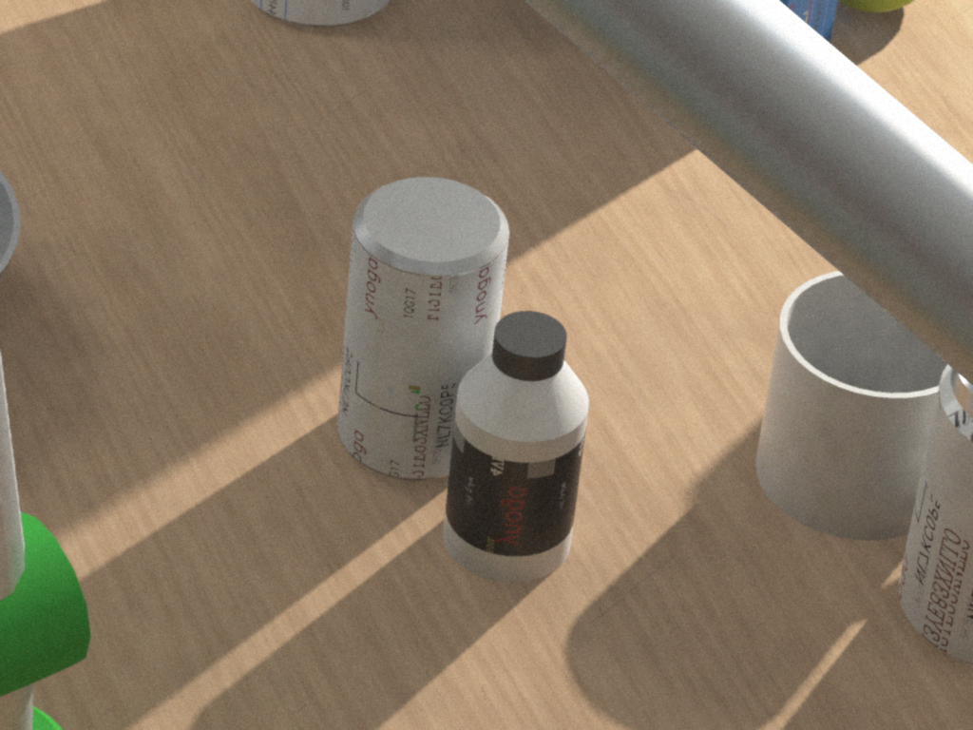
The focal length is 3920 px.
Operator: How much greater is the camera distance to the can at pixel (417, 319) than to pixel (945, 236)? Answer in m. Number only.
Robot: 0.54
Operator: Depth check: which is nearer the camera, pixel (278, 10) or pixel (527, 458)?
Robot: pixel (527, 458)
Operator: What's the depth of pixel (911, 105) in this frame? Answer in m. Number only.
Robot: 1.95
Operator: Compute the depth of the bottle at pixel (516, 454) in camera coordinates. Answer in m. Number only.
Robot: 1.62
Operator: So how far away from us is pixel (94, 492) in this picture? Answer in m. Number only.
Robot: 1.69
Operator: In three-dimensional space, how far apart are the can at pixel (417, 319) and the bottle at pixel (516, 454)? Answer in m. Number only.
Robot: 0.07
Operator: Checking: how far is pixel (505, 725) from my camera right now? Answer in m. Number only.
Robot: 1.60
